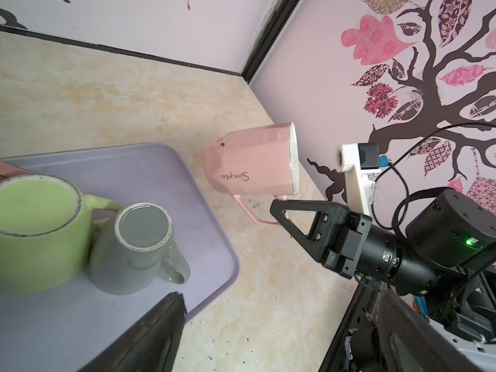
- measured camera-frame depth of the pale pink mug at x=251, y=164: 23.5 cm.
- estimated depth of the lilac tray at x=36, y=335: 20.6 cm.
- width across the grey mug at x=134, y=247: 8.8 cm.
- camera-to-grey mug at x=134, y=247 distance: 20.4 cm.
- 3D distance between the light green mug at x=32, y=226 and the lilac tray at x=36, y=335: 11.8 cm.
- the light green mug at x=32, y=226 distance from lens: 16.9 cm.
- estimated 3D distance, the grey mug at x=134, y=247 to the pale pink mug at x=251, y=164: 13.6 cm.
